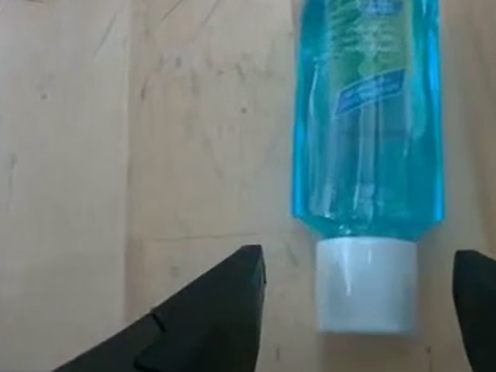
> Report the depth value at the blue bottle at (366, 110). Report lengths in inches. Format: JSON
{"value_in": 4.7}
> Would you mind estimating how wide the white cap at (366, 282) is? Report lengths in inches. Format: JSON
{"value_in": 0.9}
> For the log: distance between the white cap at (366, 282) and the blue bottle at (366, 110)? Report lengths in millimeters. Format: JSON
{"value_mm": 39}
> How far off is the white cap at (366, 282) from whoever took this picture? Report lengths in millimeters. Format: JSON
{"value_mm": 114}
